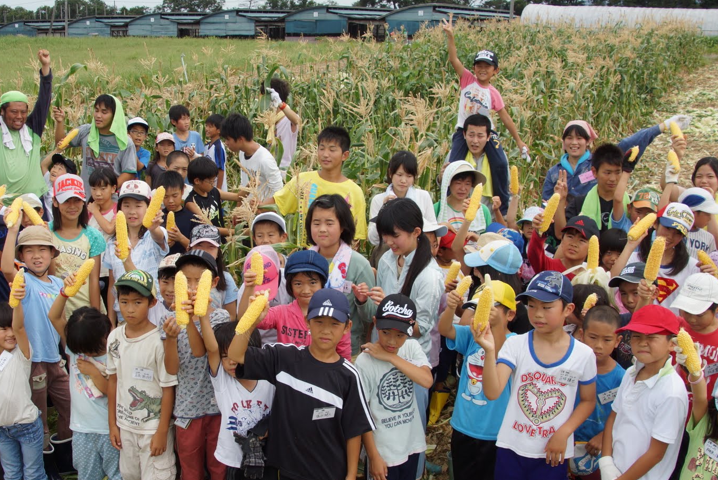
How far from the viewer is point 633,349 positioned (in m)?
3.28

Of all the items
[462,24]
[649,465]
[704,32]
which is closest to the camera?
[649,465]

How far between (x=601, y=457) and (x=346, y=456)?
4.26ft

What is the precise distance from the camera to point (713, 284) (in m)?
3.46

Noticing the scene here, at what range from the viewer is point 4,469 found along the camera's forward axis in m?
3.97

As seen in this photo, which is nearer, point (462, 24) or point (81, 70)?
point (81, 70)

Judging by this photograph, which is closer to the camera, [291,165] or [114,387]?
[114,387]

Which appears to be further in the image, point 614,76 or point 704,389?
point 614,76

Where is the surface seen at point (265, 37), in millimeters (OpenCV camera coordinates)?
(-1451, -3122, 10012)

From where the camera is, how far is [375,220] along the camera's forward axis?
4.20m

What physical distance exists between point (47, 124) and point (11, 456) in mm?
7240

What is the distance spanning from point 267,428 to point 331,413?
504 millimetres

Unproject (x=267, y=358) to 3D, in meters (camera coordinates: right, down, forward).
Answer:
(-0.48, 0.62, 3.35)

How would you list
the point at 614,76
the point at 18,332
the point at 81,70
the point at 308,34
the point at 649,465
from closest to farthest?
the point at 649,465 < the point at 18,332 < the point at 614,76 < the point at 81,70 < the point at 308,34

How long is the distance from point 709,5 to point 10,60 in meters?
54.4

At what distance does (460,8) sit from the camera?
1159 inches

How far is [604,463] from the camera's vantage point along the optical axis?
11.1 feet

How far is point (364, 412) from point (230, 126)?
326cm

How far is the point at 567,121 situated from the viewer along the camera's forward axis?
924 cm

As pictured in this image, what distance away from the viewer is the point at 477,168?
5.68 m

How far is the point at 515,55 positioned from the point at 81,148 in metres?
7.84

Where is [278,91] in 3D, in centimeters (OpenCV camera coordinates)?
(-89, -163, 710)

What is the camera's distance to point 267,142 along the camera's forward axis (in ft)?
25.0
